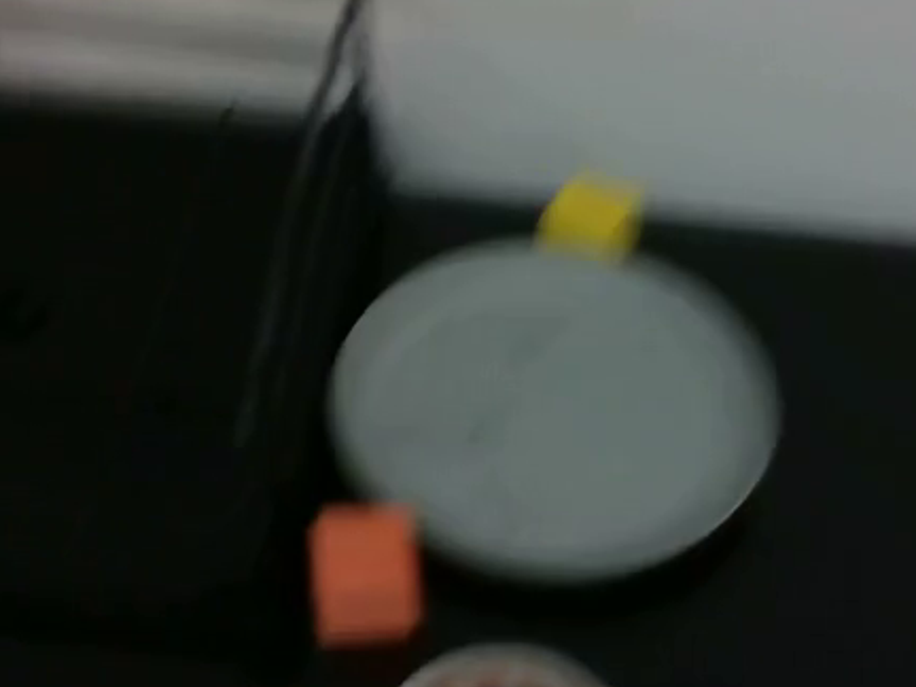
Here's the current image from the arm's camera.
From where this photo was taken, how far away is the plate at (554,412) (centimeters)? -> Roughly 60.9 centimeters.
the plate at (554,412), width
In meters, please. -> Roughly 0.209 meters.
